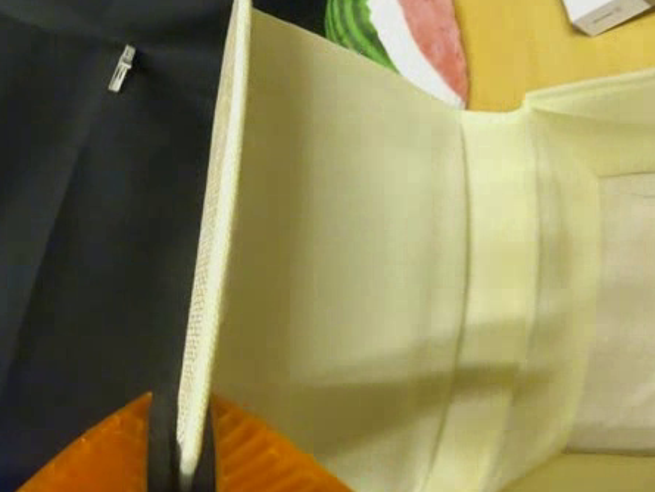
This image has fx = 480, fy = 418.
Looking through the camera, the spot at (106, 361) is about 33.1 inches away.
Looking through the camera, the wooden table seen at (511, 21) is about 19.3 inches away.
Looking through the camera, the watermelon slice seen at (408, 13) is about 17.8 inches away.
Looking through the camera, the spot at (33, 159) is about 30.7 inches away.
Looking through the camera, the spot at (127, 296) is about 34.8 inches away.
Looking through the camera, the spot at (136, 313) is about 35.2 inches away.
